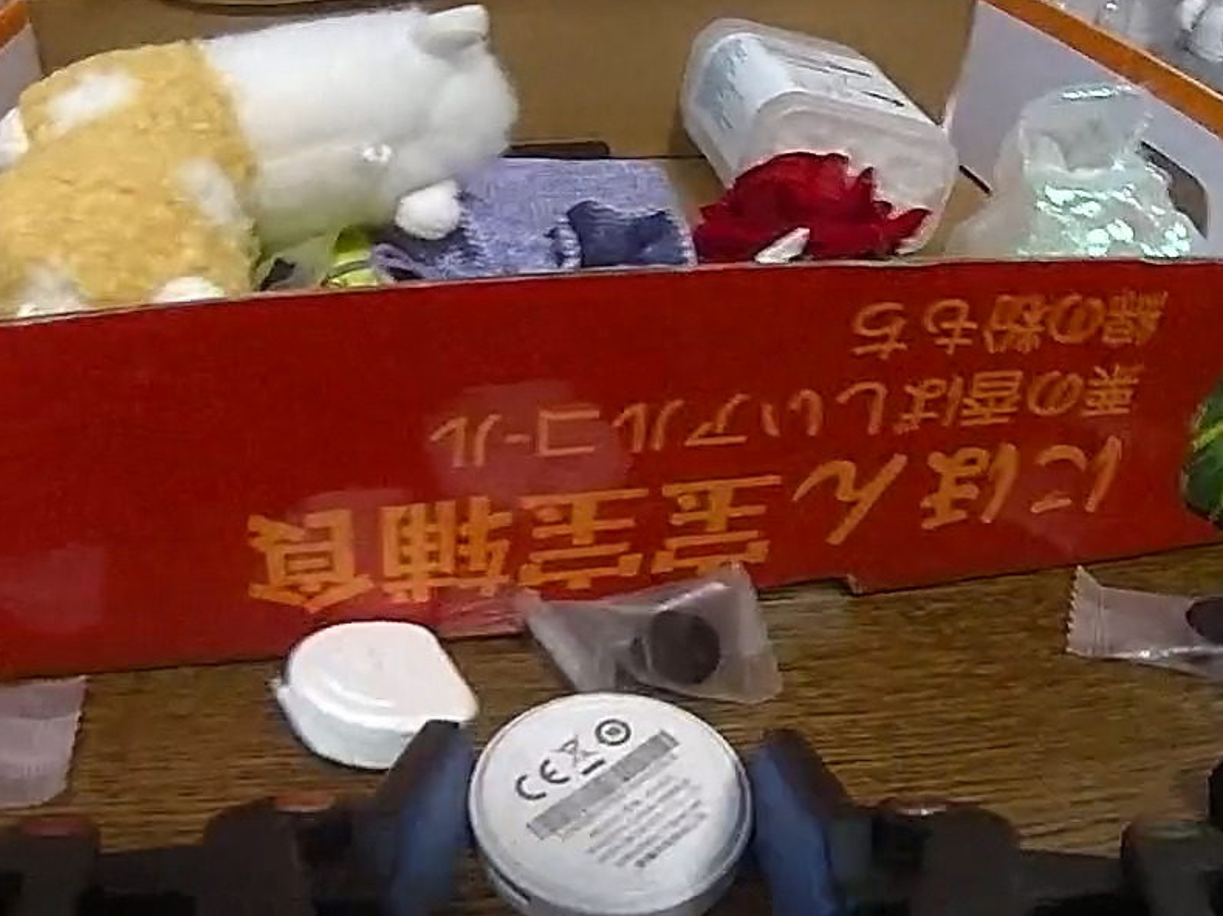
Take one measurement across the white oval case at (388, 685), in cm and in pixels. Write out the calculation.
Actual size ≈ 2.7 cm
Edges: (289, 726), (451, 660)
Size in the image = √((451 − 289)² + (726 − 660)²) = 175 px
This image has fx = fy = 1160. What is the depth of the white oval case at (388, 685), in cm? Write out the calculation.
Distance from the camera = focal length × actual size / size in the image = 1160 × 2.7 / 175 = 17.9 cm
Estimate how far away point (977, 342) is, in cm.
17.7
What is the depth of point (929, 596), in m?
0.212
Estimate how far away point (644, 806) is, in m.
0.150
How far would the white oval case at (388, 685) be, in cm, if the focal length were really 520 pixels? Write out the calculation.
Distance from the camera = focal length × actual size / size in the image = 520 × 2.7 / 175 = 8.0 cm
